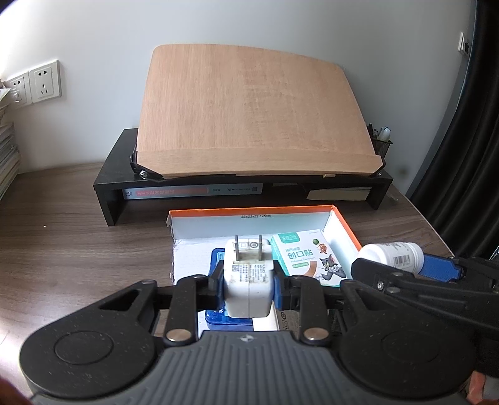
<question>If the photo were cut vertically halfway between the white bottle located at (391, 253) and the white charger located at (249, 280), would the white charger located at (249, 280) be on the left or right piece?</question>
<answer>left</answer>
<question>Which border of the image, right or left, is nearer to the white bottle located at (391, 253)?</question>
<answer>right</answer>
